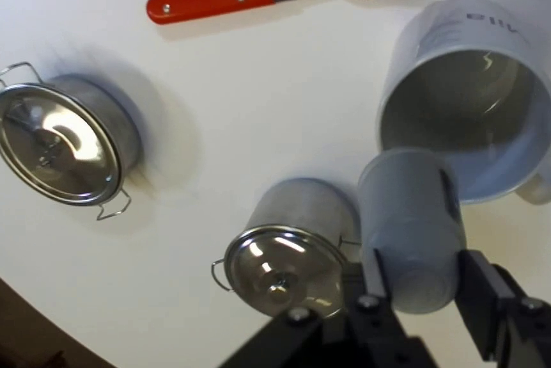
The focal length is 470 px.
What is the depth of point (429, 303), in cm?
17.1
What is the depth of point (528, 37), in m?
0.28
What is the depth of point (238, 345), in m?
0.51
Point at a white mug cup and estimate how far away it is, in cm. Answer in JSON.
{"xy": [470, 104], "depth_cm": 28.7}
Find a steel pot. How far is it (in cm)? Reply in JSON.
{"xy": [61, 127], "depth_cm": 32.8}
